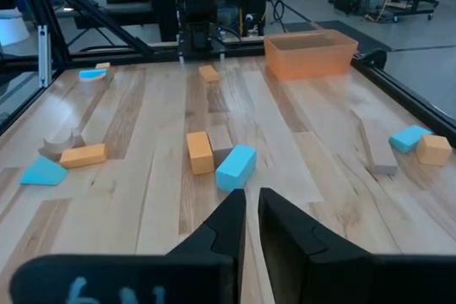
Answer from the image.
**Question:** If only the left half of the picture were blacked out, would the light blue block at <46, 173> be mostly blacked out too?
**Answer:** yes

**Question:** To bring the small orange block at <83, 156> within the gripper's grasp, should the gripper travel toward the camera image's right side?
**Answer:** no

